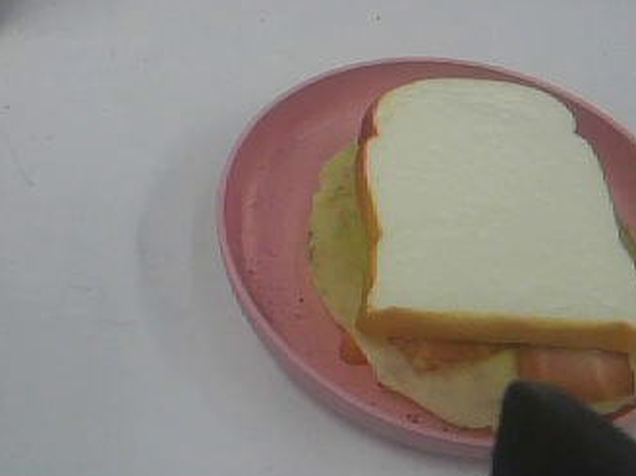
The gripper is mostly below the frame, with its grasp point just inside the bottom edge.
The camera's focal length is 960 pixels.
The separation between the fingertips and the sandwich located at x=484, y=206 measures 29.6 centimetres.
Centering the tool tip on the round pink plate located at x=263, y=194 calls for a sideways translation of 3.2 centimetres to the right.
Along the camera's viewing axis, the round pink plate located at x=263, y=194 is 44.5 centimetres out.
